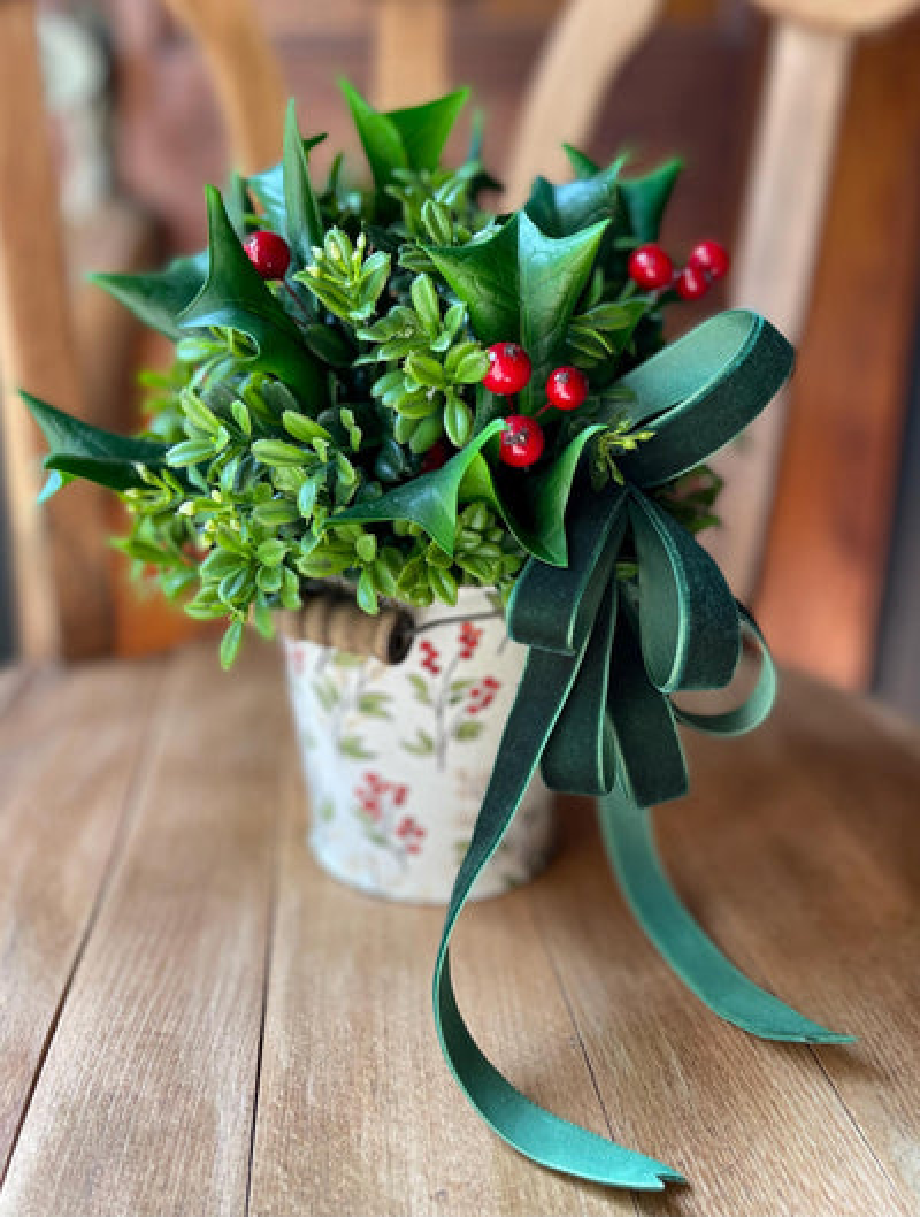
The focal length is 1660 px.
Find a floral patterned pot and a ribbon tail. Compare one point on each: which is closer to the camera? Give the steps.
Floral patterned pot: pixel (415, 755), depth ≈ 59.9 cm
Ribbon tail: pixel (447, 1011), depth ≈ 51.2 cm
Comparison: 51.2 < 59.9
Closer: ribbon tail
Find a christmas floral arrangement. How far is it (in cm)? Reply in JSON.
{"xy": [470, 472], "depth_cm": 50.8}
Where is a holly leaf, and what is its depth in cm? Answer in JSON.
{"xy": [251, 309], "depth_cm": 51.7}
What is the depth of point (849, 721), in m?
0.783
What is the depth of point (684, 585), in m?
0.502
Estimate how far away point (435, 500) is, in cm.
49.6
